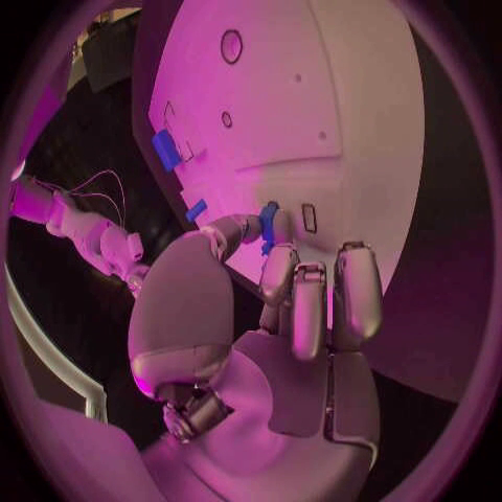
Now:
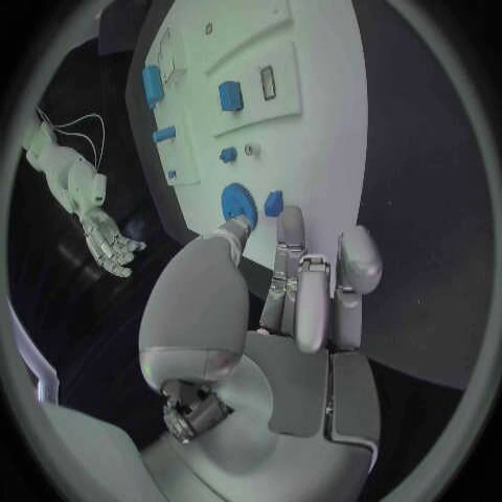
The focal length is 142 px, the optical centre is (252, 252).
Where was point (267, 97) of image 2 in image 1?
[308, 228]
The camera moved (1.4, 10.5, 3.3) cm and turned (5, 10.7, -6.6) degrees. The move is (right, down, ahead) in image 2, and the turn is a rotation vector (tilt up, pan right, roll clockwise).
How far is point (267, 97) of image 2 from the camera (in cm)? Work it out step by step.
Match in image 1: (308, 228)
Lens distortion: too large to triangulate
Depth ≈ 9.4 cm
